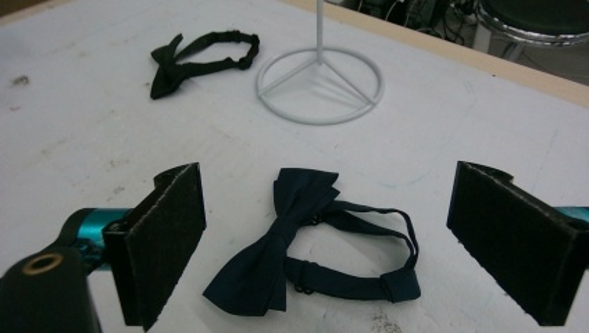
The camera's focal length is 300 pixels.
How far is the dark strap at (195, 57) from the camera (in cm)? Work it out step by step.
Real size ≈ 12.3 cm
Edge pixels: (158, 70), (258, 37)
Size in pixels = sqrt((258 - 158)^2 + (70 - 37)^2) = 105 px
Depth = focal length * real size / size in pixels = 300 * 12.3 / 105 = 35.1 cm
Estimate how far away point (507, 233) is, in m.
0.08
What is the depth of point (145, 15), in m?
0.45
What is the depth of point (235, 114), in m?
0.30
